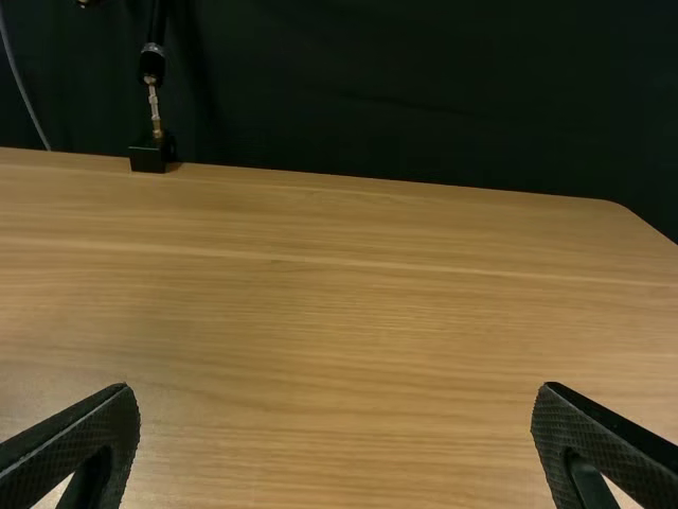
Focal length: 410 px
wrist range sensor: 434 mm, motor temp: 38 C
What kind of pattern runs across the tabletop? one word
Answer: Woodgrain
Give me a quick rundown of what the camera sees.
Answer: A mostly bare wooden tabletop fills the view, with a dark cloth backdrop behind it. A black rod-like device on a small black block stands at the far edge on the left. Two dark gripper fingers show at the bottom corners.
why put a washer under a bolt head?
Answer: A washer spreads the clamping load and protects the surface from damage.
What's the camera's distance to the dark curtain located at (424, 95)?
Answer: 63.4 centimetres
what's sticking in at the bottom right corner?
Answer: A dark gripper finger
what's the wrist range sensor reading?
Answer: The wrist range sensor reads 434 mm.
